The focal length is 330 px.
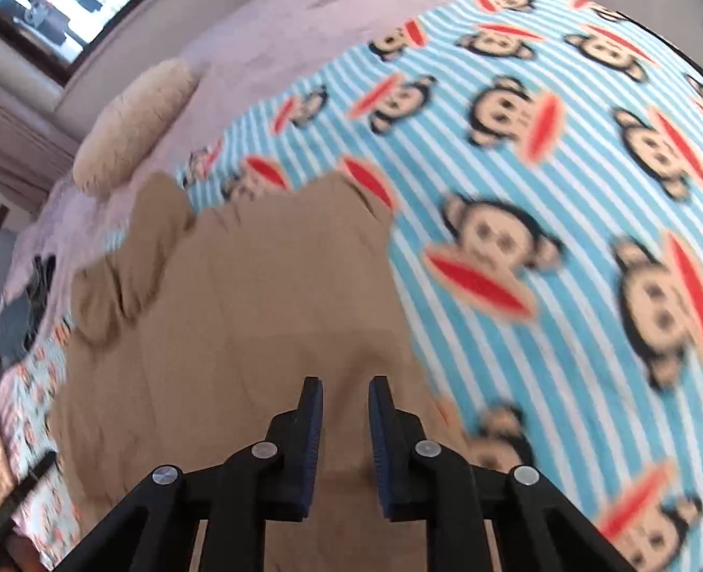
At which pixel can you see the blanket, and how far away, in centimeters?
(591, 208), 15.2 centimeters

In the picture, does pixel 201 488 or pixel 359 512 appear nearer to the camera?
pixel 201 488

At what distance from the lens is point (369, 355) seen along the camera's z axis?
16.3 centimetres

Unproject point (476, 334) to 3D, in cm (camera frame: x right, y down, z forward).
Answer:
(7.1, 2.7, 17.4)

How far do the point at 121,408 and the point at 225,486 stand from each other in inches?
9.77

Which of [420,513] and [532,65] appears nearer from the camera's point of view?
[420,513]

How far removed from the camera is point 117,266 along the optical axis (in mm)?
278

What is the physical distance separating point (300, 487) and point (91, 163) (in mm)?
711

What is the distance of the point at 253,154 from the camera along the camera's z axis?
0.323 meters

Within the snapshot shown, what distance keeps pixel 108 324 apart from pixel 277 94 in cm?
34.5

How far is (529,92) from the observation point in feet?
0.629

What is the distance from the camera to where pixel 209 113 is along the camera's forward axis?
1.437 ft

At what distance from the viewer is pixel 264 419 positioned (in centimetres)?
16.4

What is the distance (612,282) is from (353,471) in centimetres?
16.9

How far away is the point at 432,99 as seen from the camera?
236 millimetres

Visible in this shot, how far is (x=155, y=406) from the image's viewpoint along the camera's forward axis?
7.98 inches

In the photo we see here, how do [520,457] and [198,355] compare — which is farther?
[198,355]

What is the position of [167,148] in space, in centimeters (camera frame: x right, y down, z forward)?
(-31.7, -24.5, 46.8)
